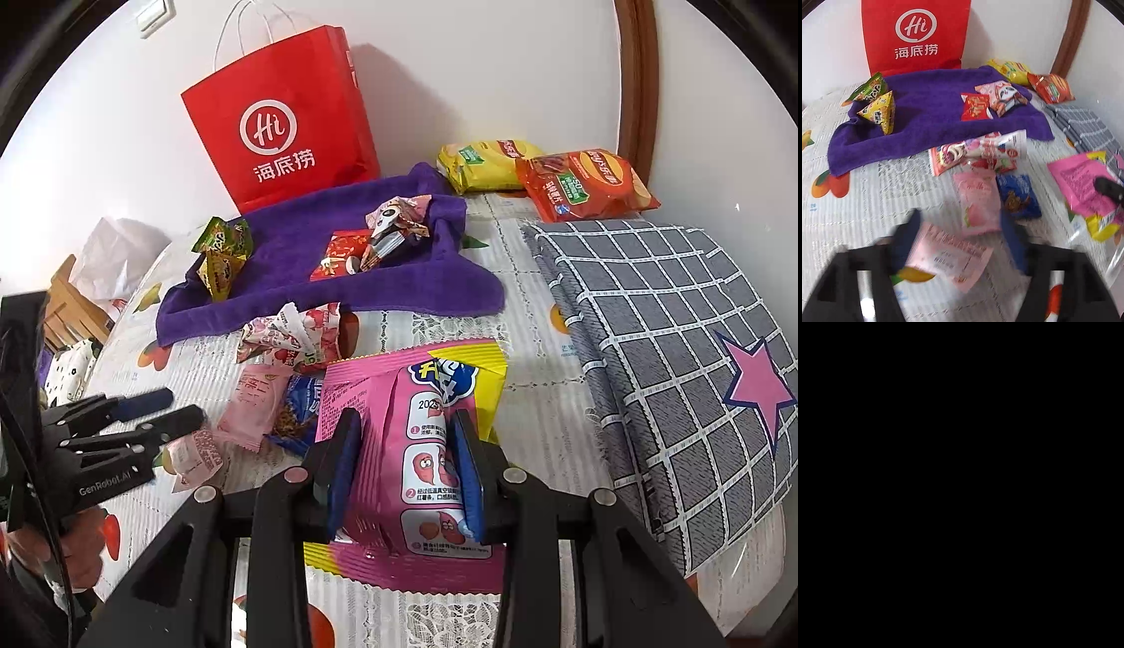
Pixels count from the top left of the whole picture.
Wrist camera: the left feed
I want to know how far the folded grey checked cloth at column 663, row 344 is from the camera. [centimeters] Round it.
approximately 17 centimeters
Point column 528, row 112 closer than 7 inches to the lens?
no
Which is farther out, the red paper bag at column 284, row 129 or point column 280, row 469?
the red paper bag at column 284, row 129
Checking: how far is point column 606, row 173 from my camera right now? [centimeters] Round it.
approximately 29 centimeters
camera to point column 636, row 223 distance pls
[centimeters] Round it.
approximately 25 centimeters
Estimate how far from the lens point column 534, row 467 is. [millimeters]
approximately 168 millimeters
